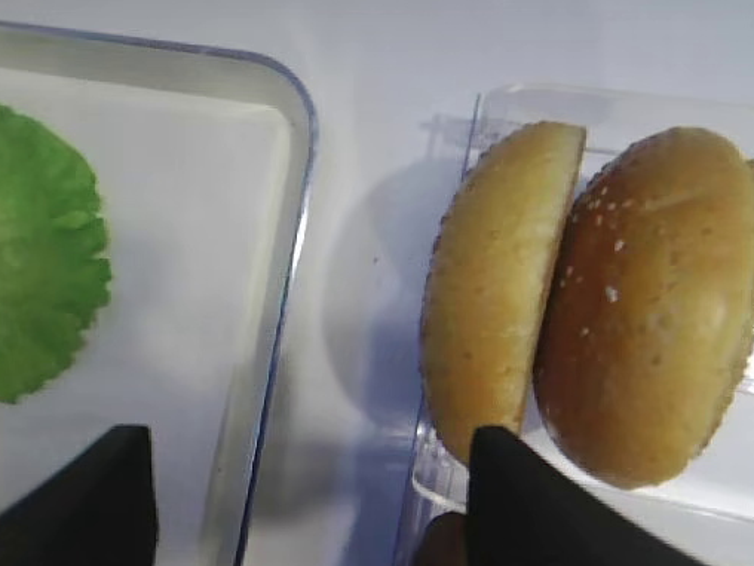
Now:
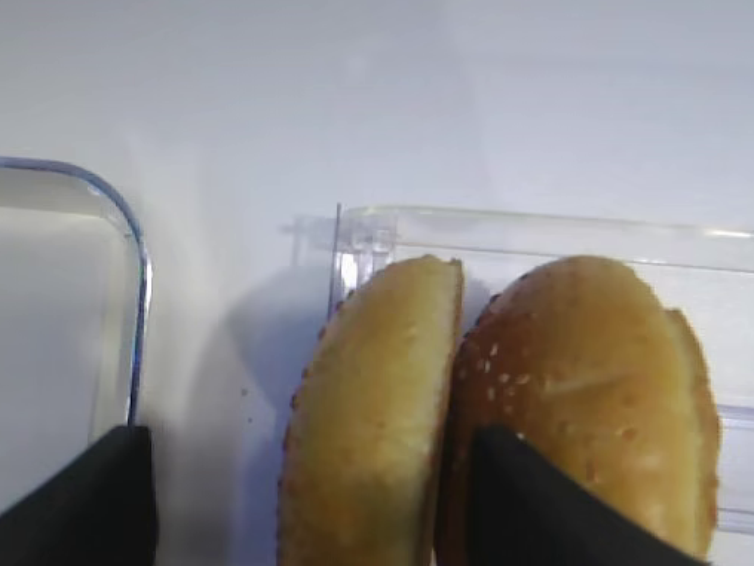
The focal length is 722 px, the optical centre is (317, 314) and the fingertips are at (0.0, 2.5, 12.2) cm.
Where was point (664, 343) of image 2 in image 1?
[740, 174]
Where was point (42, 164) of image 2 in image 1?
[241, 54]
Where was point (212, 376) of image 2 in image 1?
[350, 247]
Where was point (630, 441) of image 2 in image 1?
[707, 236]
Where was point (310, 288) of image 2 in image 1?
[440, 176]
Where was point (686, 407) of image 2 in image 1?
[752, 218]
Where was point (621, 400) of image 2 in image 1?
[703, 209]
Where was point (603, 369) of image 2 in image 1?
[691, 190]
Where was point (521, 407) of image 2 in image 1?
[624, 223]
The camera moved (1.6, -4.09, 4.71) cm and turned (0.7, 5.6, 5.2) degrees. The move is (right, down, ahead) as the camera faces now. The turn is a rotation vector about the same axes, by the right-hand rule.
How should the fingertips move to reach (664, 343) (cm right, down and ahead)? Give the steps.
In image 1: (740, 174)
Lens distortion: small
Without the rotation = (740, 174) rotated by (-0.7, -5.6, -5.2) degrees = (636, 157)
Disparity in y = 157 − 343 = -186 px
Pixels from centre = 157 − 314 = -157 px
Depth = (focal length × move down − pixels from centre × move ahead) / disparity = (722 × (-4.09) − (-157) × 4.71) / (-186) = (-2952.98 − (-739.47)) / (-186) = -2213.51 / (-186) = 11.9 cm
Right of the camera = (x − centre x) × depth / focal length = (664 − 317) × 11.9 / 722 = 5.7 cm
Down from the camera = (y − centre y) × depth / focal length = (343 − 314) × 11.9 / 722 = 0.5 cm
From the fingertips = (right, down, depth) − fingertips = (5.7, 0.5, 11.9) − (0.0, 2.5, 12.2) = (5.7, -2.0, -0.3) cm
Is that point where the fingertips would close? no
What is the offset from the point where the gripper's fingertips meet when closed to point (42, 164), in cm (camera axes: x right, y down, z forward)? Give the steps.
In image 1: (241, 54)
Lens distortion: small
Without the rotation = (241, 54) rotated by (-0.7, -5.6, -5.2) degrees = (146, 71)
Disparity in x = 146 − 42 = 104 px
Pixels from centre = 146 − 317 = -171 px
Depth = (focal length × move right − pixels from centre × move ahead) / disparity = (722 × 1.6 − (-171) × 4.71) / 104 = (1155.2 − (-805.41)) / 104 = 1960.61 / 104 = 18.9 cm
Right of the camera = (x − centre x) × depth / focal length = (42 − 317) × 18.9 / 722 = -7.2 cm
Down from the camera = (y − centre y) × depth / focal length = (164 − 314) × 18.9 / 722 = -3.9 cm
From the fingertips = (right, down, depth) − fingertips = (-7.2, -3.9, 18.9) − (0.0, 2.5, 12.2) = (-7.2, -6.4, 6.7) cm
Is that point where the fingertips would close? no
